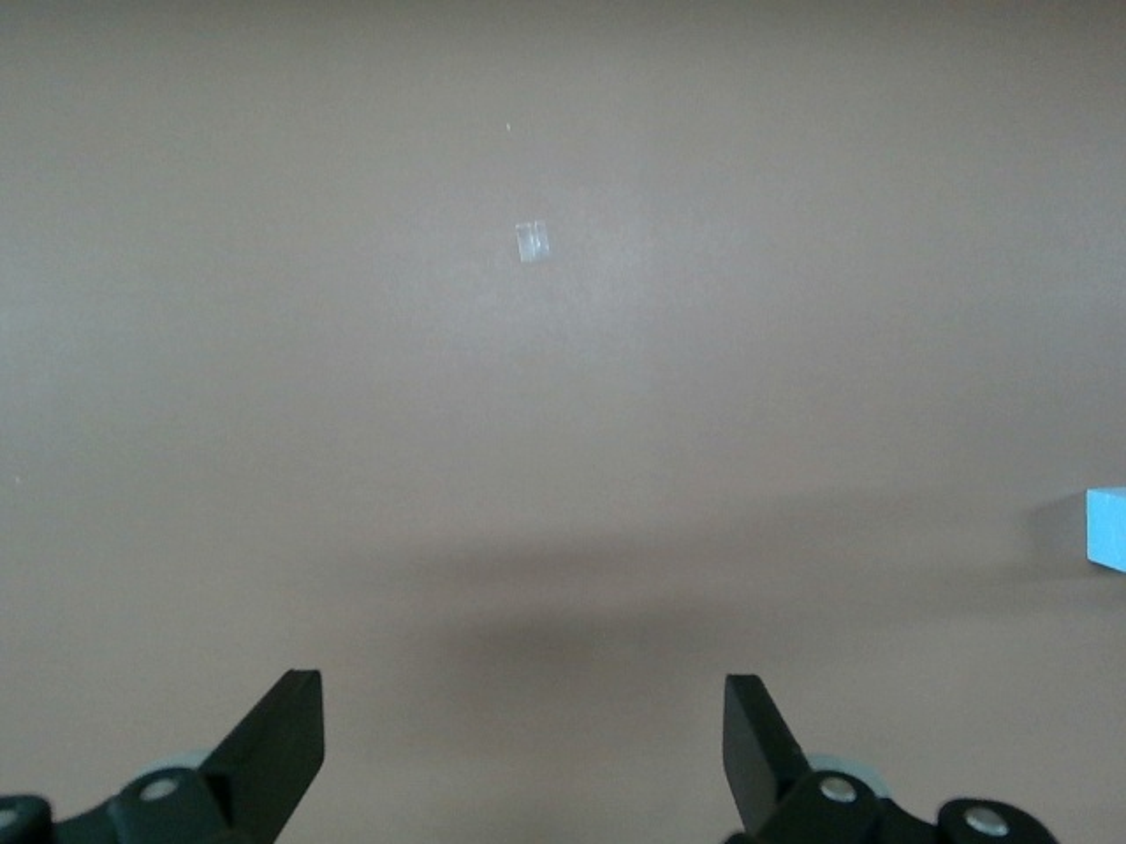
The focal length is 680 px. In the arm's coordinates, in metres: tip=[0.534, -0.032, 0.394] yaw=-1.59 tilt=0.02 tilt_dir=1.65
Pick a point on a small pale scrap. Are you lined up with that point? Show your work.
Small pale scrap: pixel (533, 241)
Going straight down, the gripper lands at: (566, 462)
Gap right in the picture ≈ -0.021 m
Gap up in the picture ≈ 0.178 m
Picture right, in the arm's axes = (cos(yaw), sin(yaw)) = (cos(-1.59), sin(-1.59)) = (-0.019, -1.000)
Picture up, in the arm's axes = (-sin(yaw), cos(yaw)) = (1.000, -0.019)
Move = gap right × picture right + gap up × picture up = -0.021 × (-0.019, -1.000) + 0.178 × (1.000, -0.019) = (0.178, 0.018) m
Goal = tip + move = (0.534, -0.032) + (0.178, 0.018) = (0.712, -0.014) m
Length of the move = √(0.178² + 0.018²) = 0.179 m
Lined up (within 0.02 m)? 0.179 ≥ 0.02, so no
